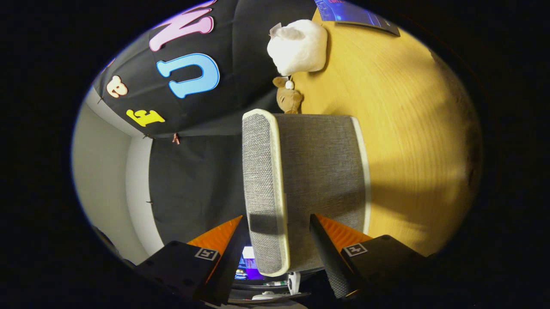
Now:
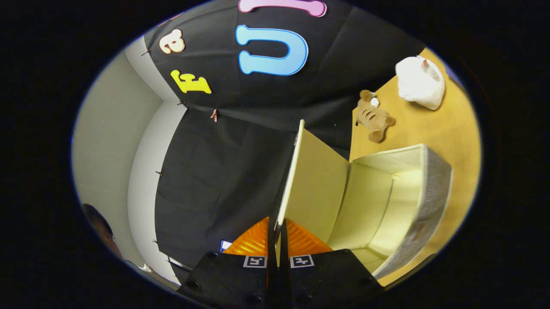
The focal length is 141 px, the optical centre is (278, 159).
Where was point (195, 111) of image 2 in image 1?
[160, 140]
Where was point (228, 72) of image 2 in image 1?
[169, 100]
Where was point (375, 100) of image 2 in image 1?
[289, 83]
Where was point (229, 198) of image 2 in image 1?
[211, 207]
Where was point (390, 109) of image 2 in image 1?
[299, 86]
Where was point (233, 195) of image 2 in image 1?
[213, 204]
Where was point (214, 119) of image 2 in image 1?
[176, 142]
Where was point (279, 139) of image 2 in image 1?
[235, 143]
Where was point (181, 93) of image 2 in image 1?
[141, 127]
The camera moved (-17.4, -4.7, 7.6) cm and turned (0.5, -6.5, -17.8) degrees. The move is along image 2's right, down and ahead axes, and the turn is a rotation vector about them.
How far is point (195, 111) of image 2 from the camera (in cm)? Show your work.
In image 1: (160, 140)
Lens distortion: too large to triangulate
Depth ≈ 118.0 cm
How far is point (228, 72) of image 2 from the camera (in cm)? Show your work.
In image 1: (169, 100)
Lens distortion: too large to triangulate
Depth ≈ 59.3 cm
